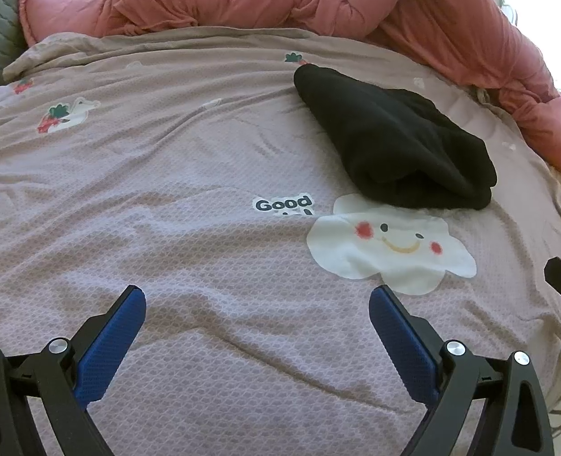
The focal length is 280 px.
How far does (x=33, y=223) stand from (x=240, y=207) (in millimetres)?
177

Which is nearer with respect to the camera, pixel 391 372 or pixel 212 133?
pixel 391 372

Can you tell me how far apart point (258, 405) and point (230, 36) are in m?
0.62

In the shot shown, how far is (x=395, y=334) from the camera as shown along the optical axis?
3.44 inches

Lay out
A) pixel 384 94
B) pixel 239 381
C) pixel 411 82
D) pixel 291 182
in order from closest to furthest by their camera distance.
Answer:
pixel 239 381 → pixel 291 182 → pixel 384 94 → pixel 411 82

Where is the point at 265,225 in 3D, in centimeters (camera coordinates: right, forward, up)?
(-1.0, 19.5, 0.1)

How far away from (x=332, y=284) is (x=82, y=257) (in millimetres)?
171

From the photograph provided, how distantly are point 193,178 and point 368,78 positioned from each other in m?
0.43

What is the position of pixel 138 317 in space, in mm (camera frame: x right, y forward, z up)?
(-57, 98, -37)

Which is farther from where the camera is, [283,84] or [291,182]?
[283,84]

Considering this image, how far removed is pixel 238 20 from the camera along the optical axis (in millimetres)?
474

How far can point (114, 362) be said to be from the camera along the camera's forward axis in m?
0.07

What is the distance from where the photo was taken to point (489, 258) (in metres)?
0.21

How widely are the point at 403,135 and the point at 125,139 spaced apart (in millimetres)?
283

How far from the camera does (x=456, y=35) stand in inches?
17.17

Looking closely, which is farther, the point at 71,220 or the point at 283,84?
the point at 283,84

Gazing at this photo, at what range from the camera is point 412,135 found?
222 millimetres

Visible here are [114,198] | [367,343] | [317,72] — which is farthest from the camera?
[317,72]

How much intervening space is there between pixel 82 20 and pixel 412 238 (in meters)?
0.82

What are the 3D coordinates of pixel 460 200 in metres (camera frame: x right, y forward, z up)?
(0.193, 0.248, 0.026)

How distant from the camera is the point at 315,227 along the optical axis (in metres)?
0.20

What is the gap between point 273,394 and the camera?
0.13 metres

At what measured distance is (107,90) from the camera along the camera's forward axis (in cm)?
32.0
